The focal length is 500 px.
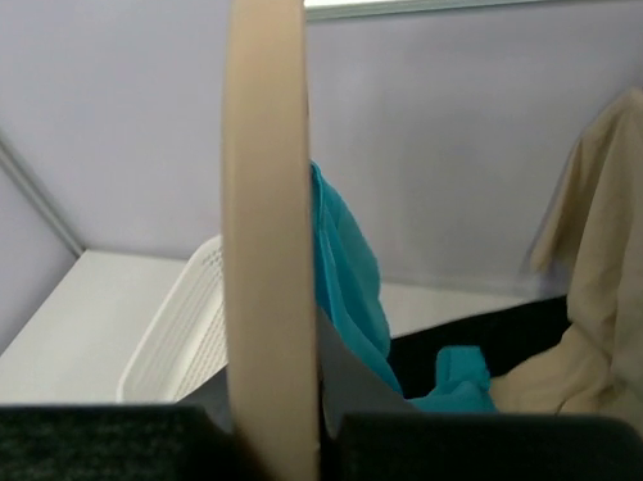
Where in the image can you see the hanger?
[271,236]

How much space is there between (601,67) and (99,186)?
774mm

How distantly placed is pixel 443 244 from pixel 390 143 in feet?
0.60

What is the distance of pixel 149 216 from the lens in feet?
2.95

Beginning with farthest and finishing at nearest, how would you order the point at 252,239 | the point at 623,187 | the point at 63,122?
the point at 63,122 → the point at 623,187 → the point at 252,239

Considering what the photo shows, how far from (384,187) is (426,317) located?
0.21m

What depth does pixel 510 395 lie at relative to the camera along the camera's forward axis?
59.5 centimetres

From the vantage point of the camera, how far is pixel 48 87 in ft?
2.42

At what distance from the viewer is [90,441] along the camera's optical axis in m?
0.03

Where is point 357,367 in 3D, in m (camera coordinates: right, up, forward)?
(0.007, -0.024, 0.095)

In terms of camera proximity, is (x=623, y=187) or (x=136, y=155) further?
(x=136, y=155)

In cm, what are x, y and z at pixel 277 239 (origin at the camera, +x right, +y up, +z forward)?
(-0.5, 0.0, 6.2)

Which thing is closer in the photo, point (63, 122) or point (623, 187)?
point (623, 187)

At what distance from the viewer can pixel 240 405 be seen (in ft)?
0.20

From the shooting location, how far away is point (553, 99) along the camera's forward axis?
0.53 metres

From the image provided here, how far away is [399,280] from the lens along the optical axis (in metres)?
0.81

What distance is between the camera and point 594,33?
473 millimetres

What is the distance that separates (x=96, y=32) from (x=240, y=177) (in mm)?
692
